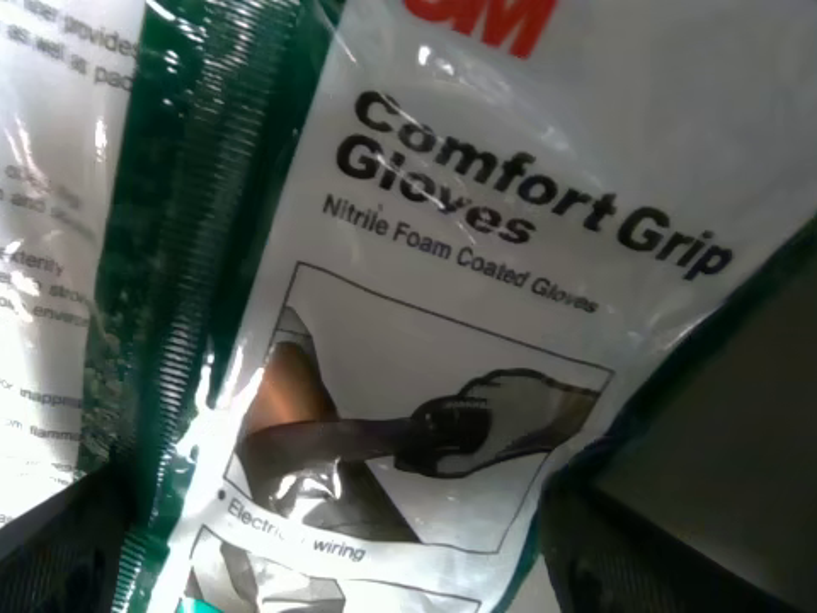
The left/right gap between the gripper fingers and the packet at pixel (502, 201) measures 1 inch right.
